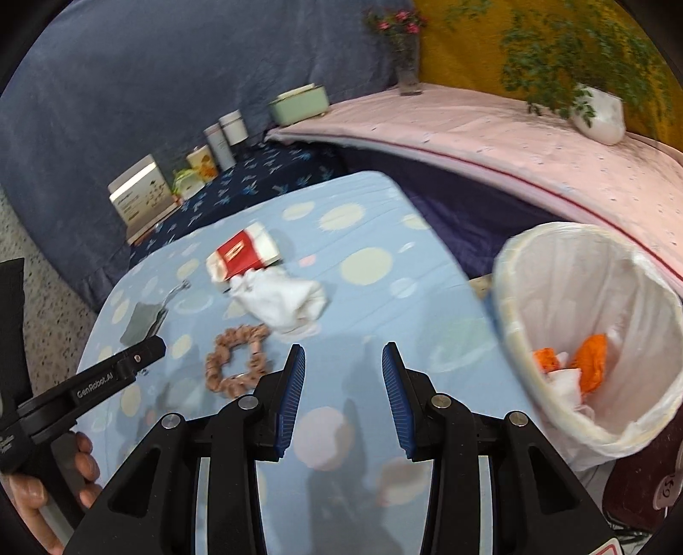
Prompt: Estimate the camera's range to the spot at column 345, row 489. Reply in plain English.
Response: Approximately 138 mm.

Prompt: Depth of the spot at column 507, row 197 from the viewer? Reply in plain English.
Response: Roughly 411 mm.

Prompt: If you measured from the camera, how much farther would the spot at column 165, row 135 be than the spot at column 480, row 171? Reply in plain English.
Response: About 355 mm.

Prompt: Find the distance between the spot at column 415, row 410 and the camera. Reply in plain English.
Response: Maybe 75 mm.

